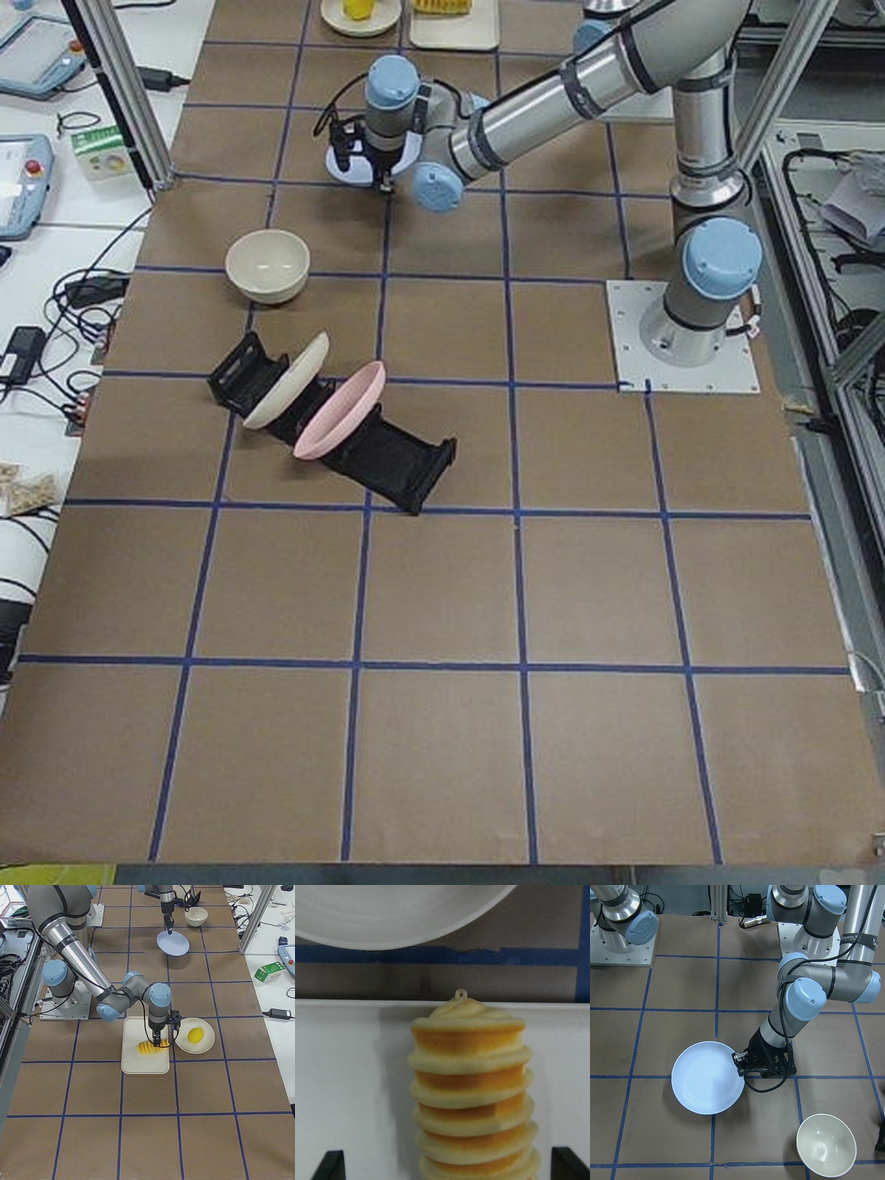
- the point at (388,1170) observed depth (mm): 212
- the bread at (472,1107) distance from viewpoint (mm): 161
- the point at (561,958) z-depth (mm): 202
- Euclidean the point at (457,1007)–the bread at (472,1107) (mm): 48
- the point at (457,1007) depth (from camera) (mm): 166
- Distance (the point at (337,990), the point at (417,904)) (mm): 66
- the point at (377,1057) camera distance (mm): 199
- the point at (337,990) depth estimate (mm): 193
